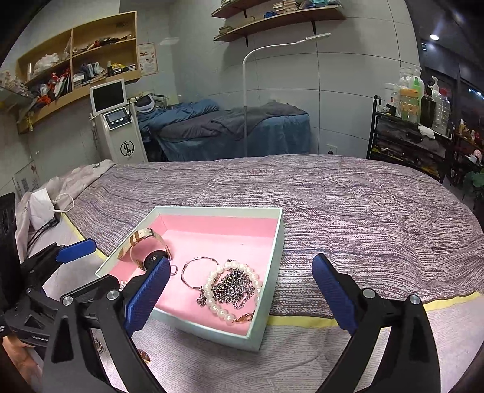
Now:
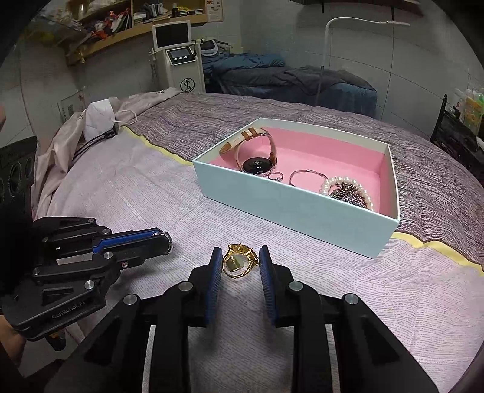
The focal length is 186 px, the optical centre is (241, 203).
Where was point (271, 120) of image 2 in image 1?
[167, 208]
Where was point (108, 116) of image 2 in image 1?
[47, 205]
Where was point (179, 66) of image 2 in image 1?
[117, 130]
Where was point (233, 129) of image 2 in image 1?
[145, 214]
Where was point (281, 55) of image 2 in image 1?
[213, 99]
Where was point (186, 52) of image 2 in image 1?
[122, 114]
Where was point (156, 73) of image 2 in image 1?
[97, 139]
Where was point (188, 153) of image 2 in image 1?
[108, 247]
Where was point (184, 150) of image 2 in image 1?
[105, 244]
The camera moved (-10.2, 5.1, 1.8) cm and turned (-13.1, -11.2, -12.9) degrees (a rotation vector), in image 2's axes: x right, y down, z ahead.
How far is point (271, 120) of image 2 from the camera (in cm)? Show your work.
Same point in image 1: (167, 208)
Lens distortion: too large to triangulate
Estimated depth ≈ 26.1 cm
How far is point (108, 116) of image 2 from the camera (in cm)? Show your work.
Same point in image 1: (47, 205)
Lens distortion: too large to triangulate
Estimated depth ≈ 37.0 cm
